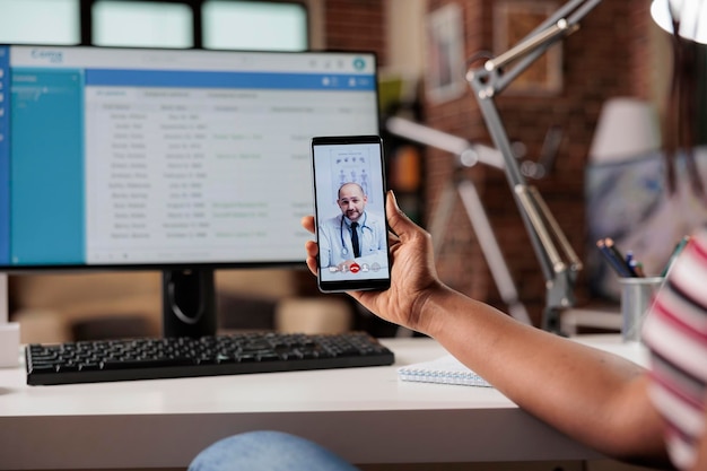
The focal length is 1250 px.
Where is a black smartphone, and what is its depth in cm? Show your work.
Pixel: (350, 212)
Edge pixels: (346, 136), (355, 289)
Apparent span = sqrt((355 - 346)^2 + (289 - 136)^2) = 153 px
Actual span ≈ 17.4 cm
Distance from the camera = focal length * actual span / apparent span = 1250 * 17.4 / 153 = 142.2 cm
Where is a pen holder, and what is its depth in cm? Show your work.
Pixel: (636, 304)
Edge pixels: (626, 341), (644, 278)
Apparent span = sqrt((644 - 626)^2 + (341 - 278)^2) = 66 px
Actual span ≈ 9.1 cm
Distance from the camera = focal length * actual span / apparent span = 1250 * 9.1 / 66 = 172.3 cm
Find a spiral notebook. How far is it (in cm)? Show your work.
Pixel: (442, 373)
Edge pixels: (398, 368), (492, 386)
Apparent span = sqrt((492 - 398)^2 + (386 - 368)^2) = 96 px
Actual span ≈ 10.8 cm
Distance from the camera = focal length * actual span / apparent span = 1250 * 10.8 / 96 = 140.6 cm
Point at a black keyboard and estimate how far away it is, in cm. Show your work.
Pixel: (198, 356)
Edge pixels: (28, 363), (387, 349)
Apparent span = sqrt((387 - 28)^2 + (363 - 349)^2) = 359 px
Actual span ≈ 42.5 cm
Distance from the camera = focal length * actual span / apparent span = 1250 * 42.5 / 359 = 148.0 cm
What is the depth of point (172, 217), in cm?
169.8
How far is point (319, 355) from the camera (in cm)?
149.5
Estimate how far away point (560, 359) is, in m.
1.266
